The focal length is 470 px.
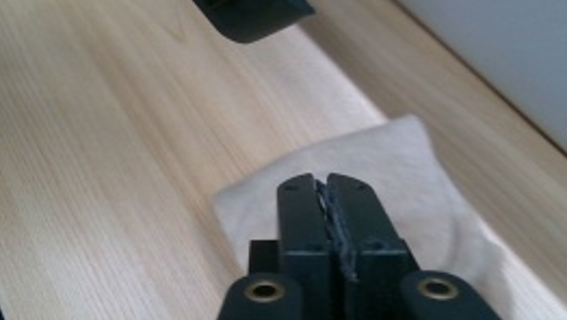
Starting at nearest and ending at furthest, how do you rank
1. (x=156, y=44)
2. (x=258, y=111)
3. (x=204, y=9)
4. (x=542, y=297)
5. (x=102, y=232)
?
1. (x=204, y=9)
2. (x=542, y=297)
3. (x=102, y=232)
4. (x=258, y=111)
5. (x=156, y=44)

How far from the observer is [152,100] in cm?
22.0

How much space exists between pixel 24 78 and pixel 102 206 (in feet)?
0.284

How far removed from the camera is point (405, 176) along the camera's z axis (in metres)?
0.186

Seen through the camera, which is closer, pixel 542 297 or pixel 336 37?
pixel 542 297

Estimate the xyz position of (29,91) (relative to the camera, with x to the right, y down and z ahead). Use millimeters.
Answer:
(-124, -33, 229)

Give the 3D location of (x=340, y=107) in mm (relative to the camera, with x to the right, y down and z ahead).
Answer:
(25, -23, 210)

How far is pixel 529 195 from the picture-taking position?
0.607 feet

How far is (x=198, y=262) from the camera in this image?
0.184 meters

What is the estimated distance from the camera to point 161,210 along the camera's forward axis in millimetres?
195

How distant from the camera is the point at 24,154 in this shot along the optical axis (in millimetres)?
213

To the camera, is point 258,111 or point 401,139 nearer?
point 401,139

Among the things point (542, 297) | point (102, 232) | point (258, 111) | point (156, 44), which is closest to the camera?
point (542, 297)

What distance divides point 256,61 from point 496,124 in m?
0.111

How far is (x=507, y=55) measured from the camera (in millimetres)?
182

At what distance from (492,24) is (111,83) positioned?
16.9cm

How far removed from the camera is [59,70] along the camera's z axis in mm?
234

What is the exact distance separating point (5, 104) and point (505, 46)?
0.736ft

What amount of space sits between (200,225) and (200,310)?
0.110 feet

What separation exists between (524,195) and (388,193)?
2.14 inches

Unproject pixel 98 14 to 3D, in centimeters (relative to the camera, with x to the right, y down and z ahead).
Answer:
(-9.7, -7.6, 24.8)

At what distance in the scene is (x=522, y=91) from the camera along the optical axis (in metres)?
0.187

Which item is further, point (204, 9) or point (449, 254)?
point (449, 254)
